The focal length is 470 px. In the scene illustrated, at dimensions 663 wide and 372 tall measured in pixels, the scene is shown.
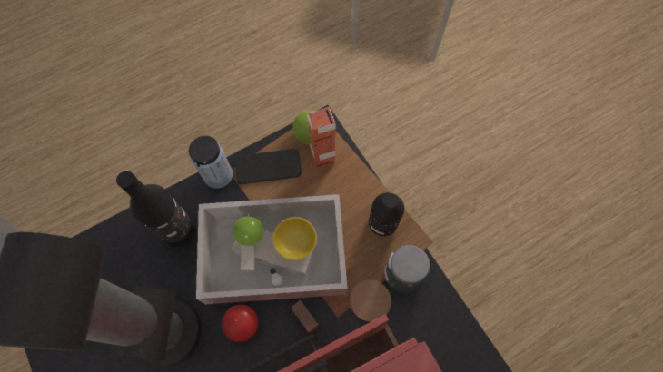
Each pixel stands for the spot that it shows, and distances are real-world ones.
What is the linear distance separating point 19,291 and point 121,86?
1907 millimetres

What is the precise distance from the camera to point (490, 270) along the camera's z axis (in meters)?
1.853

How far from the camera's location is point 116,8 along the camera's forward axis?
7.691 feet

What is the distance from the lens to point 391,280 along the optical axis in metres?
0.963

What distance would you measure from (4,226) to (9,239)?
10.7cm

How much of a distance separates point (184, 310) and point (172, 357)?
0.304ft

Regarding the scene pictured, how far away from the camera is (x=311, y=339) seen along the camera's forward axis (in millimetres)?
899

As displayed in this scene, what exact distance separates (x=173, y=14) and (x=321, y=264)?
1.817m

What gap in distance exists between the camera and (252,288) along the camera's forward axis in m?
1.007

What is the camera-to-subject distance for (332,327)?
980 millimetres

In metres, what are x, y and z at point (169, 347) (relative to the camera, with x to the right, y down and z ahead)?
(-0.316, 0.314, 0.910)

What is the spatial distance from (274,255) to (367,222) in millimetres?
222

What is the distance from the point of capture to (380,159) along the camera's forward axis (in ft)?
6.668

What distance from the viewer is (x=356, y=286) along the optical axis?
3.307ft

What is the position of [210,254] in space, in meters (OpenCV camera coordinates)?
(-0.265, 0.150, 1.026)

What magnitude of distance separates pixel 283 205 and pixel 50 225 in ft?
4.574

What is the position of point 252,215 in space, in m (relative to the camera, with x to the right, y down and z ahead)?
(-0.179, 0.067, 1.062)

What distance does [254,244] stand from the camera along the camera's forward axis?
967mm
